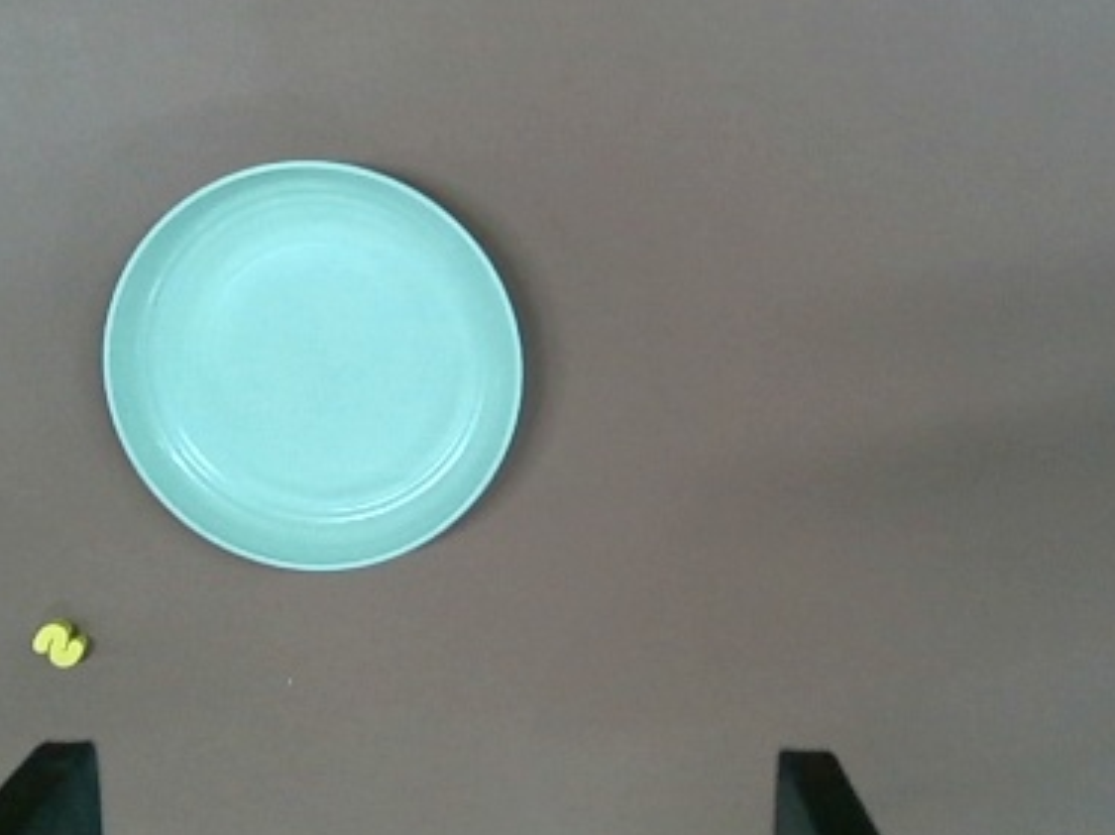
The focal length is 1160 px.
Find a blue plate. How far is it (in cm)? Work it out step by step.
Location: (310, 355)
Edge pixels: (105, 365), (521, 365)
Size in pixels = 521 - 105 = 416 px
Physical size ≈ 19.8 cm
Depth = focal length × physical size / size in pixels = 1160 × 19.8 / 416 = 55.2 cm
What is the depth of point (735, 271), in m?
0.558
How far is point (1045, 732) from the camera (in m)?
0.607
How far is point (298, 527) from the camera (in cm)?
57.5
